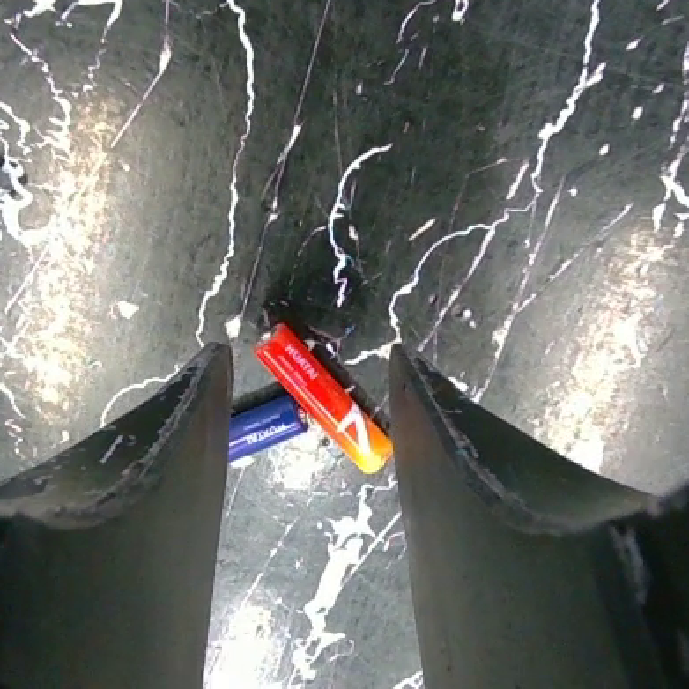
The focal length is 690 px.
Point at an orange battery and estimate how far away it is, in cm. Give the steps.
Location: (326, 404)
Edge pixels: (266, 335), (383, 466)
Size in pixels = √((383 − 266)² + (466 − 335)²) = 176 px
Actual size ≈ 4.4 cm
Depth = focal length × actual size ÷ size in pixels = 690 × 4.4 ÷ 176 = 17.3 cm
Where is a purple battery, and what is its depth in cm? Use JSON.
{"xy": [256, 429], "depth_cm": 16.8}
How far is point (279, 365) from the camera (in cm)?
16.3
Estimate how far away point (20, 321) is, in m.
0.172
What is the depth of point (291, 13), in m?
0.151
